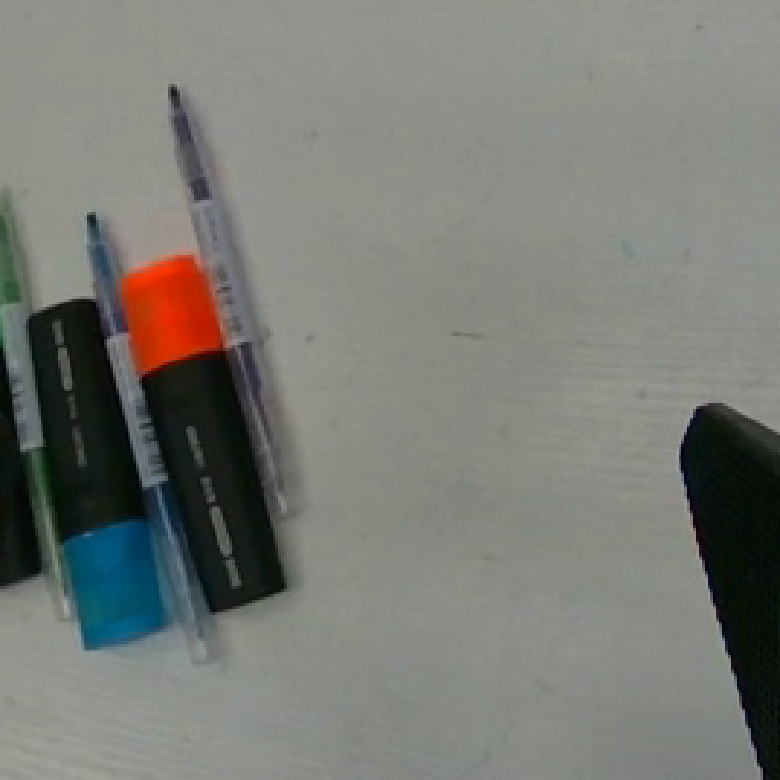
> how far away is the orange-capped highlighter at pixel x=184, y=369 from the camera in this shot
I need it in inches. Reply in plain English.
In camera coordinates, the orange-capped highlighter at pixel x=184, y=369 has a depth of 13.3 in.
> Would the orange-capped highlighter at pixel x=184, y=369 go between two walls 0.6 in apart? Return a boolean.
false
